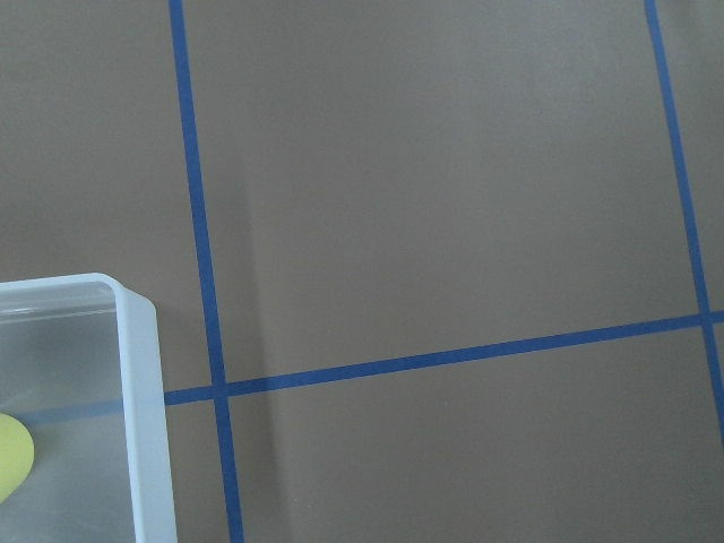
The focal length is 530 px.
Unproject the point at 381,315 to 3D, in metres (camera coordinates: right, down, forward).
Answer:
(0.015, 0.032, 0.411)

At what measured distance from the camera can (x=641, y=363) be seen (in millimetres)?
435

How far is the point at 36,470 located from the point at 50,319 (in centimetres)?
10.6

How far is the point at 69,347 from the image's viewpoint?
38.0 cm

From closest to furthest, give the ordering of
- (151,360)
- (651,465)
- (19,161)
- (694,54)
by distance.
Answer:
(151,360) < (19,161) < (651,465) < (694,54)

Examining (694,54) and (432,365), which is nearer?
(432,365)

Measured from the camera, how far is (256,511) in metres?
0.388

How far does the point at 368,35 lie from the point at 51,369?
351mm

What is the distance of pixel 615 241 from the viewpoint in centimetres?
44.0

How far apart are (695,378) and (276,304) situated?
35.3 cm

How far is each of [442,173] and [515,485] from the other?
0.835 ft

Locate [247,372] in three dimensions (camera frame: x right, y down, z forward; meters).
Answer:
(-0.087, 0.074, 0.395)

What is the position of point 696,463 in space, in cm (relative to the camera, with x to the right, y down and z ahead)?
(27.7, 15.7, 43.4)

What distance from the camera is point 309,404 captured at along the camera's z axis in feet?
1.309

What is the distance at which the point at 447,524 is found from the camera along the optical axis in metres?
0.405

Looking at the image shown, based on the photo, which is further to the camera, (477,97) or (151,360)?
(477,97)

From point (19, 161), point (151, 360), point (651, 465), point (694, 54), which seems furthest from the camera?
point (694, 54)

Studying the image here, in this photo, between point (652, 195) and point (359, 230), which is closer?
point (359, 230)

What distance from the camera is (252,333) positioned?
0.398m

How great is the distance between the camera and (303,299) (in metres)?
0.405

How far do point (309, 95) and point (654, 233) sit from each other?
0.310 meters

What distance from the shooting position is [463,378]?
16.36 inches

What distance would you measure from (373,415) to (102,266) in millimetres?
231
